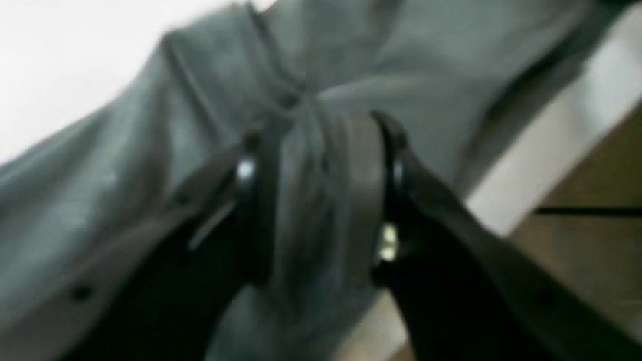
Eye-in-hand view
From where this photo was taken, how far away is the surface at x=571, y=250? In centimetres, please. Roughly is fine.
129
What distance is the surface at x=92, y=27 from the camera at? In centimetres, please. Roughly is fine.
15
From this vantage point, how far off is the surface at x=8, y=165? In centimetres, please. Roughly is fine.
13
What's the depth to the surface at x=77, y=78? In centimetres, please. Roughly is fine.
14
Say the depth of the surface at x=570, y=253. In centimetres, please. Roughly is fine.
129
